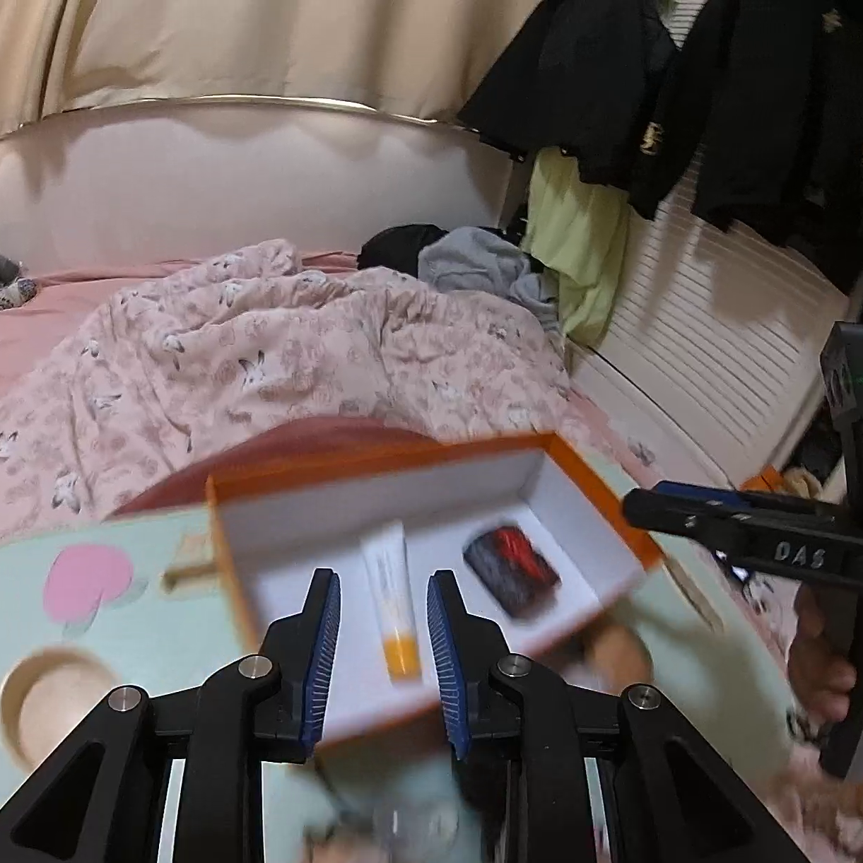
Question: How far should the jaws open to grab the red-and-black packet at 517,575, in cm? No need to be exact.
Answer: 4 cm

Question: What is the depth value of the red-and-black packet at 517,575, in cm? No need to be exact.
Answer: 25 cm

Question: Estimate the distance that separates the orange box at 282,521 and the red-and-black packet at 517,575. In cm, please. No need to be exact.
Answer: 14 cm

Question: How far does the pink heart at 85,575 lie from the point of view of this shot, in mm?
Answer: 203 mm

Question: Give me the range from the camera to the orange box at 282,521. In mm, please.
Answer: 234 mm

